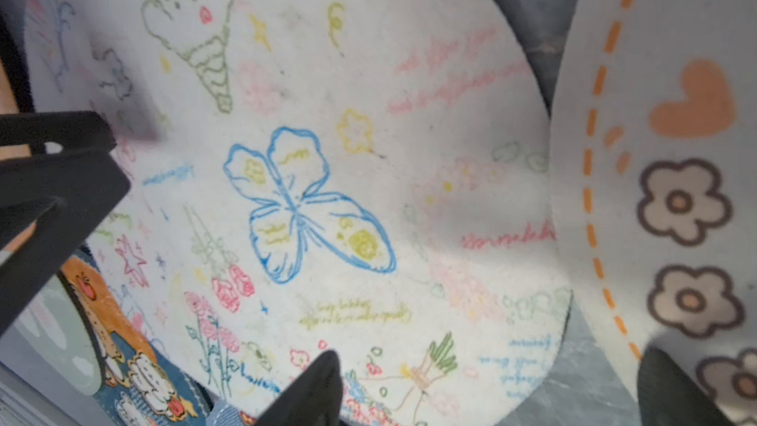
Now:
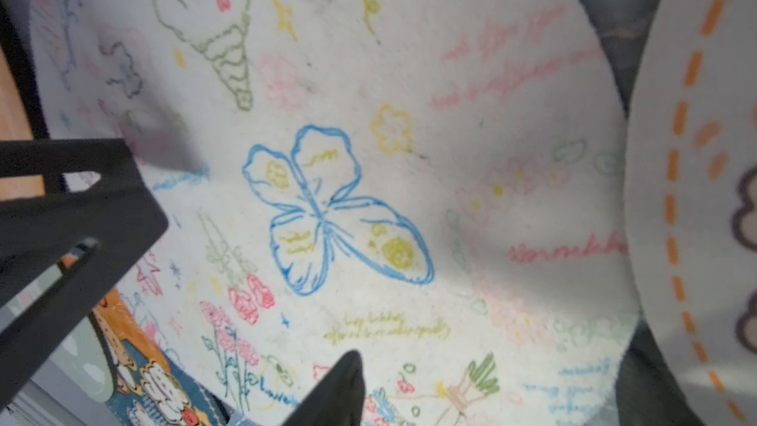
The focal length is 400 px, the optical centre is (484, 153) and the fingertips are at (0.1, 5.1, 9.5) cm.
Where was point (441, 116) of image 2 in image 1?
[397, 120]
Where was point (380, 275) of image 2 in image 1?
[348, 265]
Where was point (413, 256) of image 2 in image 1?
[377, 247]
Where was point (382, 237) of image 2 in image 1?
[349, 229]
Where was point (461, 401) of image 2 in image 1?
[423, 381]
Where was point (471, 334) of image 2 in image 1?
[431, 316]
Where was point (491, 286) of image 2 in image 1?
[447, 271]
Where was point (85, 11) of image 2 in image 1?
[78, 19]
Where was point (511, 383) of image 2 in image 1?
[468, 358]
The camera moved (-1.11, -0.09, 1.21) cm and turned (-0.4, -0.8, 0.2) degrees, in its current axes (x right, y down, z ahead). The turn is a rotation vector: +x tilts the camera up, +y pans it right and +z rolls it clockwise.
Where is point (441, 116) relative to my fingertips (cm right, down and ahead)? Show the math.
Match in image 1: (397, 120)
Lens distortion: small
With the camera's turn undone = (397, 120) rotated by (0.4, 0.8, -0.2) degrees = (403, 118)
Parallax in x = 403 − 441 = -38 px
Pixels from centre = 403 − 484 = -81 px
Depth = (focal length × move right − pixels from centre × move ahead) ÷ parallax = (400 × (-1.11) − (-81) × 1.21) ÷ (-38) = (-444 − (-98.01)) ÷ (-38) = -345.99 ÷ (-38) = 9.1 cm
Right of the camera = (x − centre x) × depth ÷ focal length = (441 − 484) × 9.1 ÷ 400 = -1.0 cm
Down from the camera = (y − centre y) × depth ÷ focal length = (116 − 153) × 9.1 ÷ 400 = -0.8 cm
Offset = (right, down, depth) − fingertips = (-1.0, -0.8, 9.1) − (0.1, 5.1, 9.5) = (-1.1, -5.9, -0.4) cm
Between the fingers? no
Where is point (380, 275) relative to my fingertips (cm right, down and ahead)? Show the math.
Match in image 1: (348, 265)
Lens distortion: small
With the camera's turn undone = (348, 265) rotated by (0.4, 0.8, -0.2) degrees = (355, 262)
Parallax in x = 355 − 380 = -25 px
Pixels from centre = 355 − 484 = -129 px
Depth = (focal length × move right − pixels from centre × move ahead) ÷ parallax = (400 × (-1.11) − (-129) × 1.21) ÷ (-25) = (-444 − (-156.09)) ÷ (-25) = -287.91 ÷ (-25) = 11.5 cm
Right of the camera ≈ -3.0 cm
Down from the camera ≈ 3.3 cm
Offset = (right, down, depth) − fingertips = (-3.0, 3.3, 11.5) − (0.1, 5.1, 9.5) = (-3.1, -1.8, 2.0) cm
Between the fingers? no
